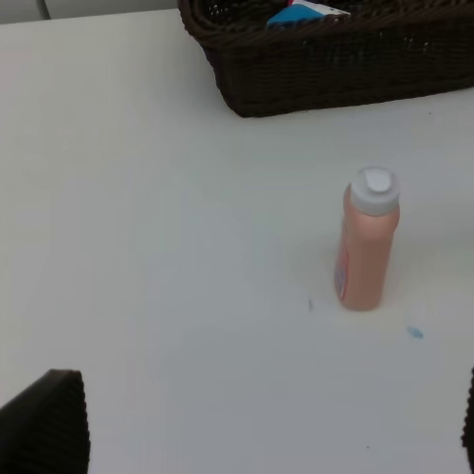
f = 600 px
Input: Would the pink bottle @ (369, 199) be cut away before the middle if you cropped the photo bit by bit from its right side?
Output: yes
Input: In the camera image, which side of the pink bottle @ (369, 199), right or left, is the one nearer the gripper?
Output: left
